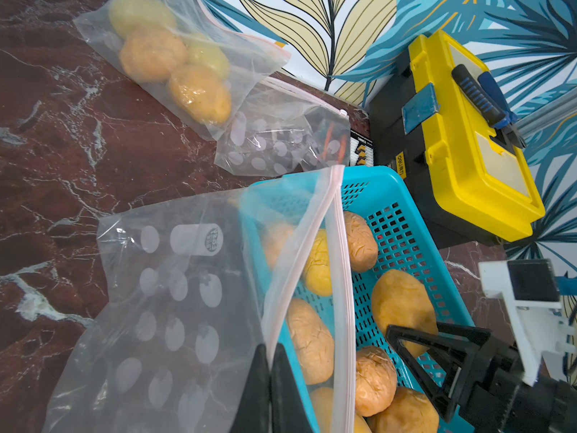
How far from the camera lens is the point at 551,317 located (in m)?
0.218

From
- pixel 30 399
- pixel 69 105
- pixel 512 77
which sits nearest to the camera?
pixel 30 399

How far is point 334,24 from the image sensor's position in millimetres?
475

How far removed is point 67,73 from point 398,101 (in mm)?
545

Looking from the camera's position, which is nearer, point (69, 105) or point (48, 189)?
point (48, 189)

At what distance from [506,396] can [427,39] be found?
532 mm

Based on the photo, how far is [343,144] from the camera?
457mm

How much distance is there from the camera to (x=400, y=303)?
11.22 inches

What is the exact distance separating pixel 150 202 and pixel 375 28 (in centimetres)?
51.2

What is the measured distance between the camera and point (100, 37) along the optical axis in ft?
1.011

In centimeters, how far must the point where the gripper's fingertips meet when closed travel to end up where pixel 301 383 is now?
17.8

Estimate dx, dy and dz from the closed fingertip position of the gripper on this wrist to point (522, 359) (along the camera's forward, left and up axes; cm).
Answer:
(11.7, -19.5, -5.8)

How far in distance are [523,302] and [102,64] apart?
546 millimetres

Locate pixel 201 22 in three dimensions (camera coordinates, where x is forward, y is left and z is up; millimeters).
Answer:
(377, 141, 291)

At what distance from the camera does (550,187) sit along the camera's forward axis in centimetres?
64.7

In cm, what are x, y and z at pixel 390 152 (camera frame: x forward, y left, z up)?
(47.8, -19.1, 11.4)

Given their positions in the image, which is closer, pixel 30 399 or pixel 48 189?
pixel 30 399

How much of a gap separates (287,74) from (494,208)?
448 mm

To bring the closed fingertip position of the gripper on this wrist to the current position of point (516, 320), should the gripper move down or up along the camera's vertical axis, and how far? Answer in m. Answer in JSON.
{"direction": "down", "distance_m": 0.029}

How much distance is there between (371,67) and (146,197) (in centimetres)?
53.0

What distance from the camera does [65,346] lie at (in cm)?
21.4

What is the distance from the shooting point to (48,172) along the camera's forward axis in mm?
254

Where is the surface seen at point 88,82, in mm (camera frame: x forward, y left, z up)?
(310, 275, 172)

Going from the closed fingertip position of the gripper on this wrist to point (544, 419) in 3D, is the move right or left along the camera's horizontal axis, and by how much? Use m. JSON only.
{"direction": "right", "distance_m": 0.198}

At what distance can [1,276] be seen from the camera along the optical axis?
8.19 inches

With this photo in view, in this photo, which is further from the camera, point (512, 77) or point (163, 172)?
point (512, 77)

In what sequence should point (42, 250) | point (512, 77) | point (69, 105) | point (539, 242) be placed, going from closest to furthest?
point (42, 250) → point (69, 105) → point (512, 77) → point (539, 242)
